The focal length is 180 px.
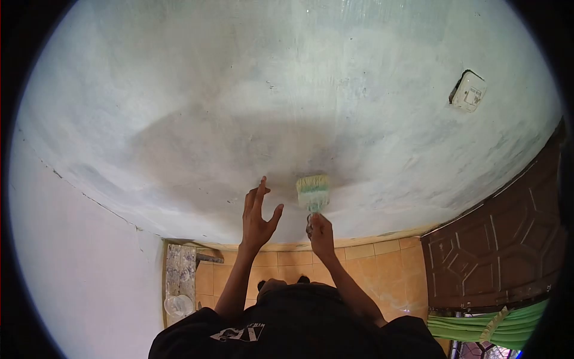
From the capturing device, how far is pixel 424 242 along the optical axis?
142.9 cm

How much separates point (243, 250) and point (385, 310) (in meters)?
1.577

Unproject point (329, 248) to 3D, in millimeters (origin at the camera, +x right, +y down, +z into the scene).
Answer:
(95, 153, 432)

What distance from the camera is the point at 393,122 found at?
274mm

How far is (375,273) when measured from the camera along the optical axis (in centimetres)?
142.1

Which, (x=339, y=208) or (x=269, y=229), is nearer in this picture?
(x=269, y=229)

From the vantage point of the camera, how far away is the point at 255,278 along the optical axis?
1410mm

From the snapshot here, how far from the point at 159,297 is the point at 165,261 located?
0.305 metres

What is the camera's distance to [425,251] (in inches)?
55.37

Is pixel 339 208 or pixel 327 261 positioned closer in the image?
pixel 327 261

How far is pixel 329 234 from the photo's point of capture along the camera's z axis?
17.39 inches

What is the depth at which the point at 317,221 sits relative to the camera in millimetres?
428

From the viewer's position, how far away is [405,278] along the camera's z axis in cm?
134.2

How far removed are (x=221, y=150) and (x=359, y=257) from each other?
5.087 ft

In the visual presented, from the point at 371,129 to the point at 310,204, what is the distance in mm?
214

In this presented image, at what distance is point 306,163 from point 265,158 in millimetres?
88

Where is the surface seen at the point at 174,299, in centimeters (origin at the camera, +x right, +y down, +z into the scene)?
(-76.5, 73.6, 85.0)

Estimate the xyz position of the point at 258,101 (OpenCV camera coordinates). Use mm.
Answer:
(-47, -120, 239)

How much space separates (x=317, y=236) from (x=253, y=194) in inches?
7.07

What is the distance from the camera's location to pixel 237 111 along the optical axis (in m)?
0.252
